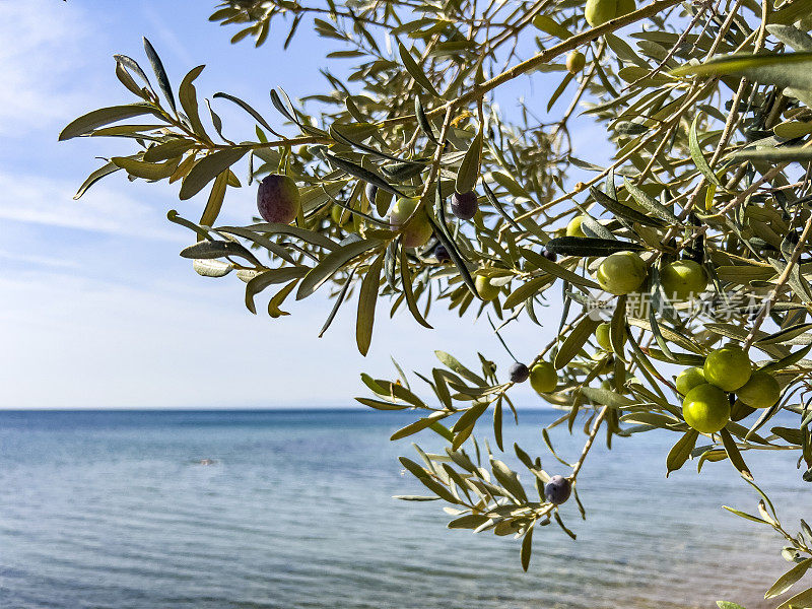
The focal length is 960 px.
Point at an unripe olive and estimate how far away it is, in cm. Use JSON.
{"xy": [278, 199], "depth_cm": 41.3}
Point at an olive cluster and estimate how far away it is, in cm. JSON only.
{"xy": [724, 389], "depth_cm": 36.8}
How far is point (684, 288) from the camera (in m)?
0.362
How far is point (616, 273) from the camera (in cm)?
36.5
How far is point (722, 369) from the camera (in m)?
0.364
